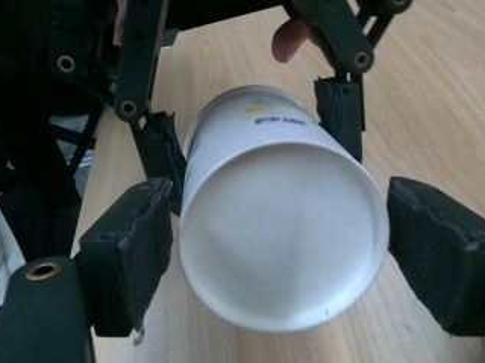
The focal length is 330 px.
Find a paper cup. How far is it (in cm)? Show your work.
Location: (284, 230)
Edges: (194, 290), (338, 145)
Size in pixels = √((338 - 194)² + (290 - 145)²) = 204 px
Real size ≈ 5.5 cm
Depth = focal length × real size / size in pixels = 330 × 5.5 / 204 = 8.9 cm
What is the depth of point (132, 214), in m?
0.074
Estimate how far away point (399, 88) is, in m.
0.296
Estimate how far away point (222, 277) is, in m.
0.095
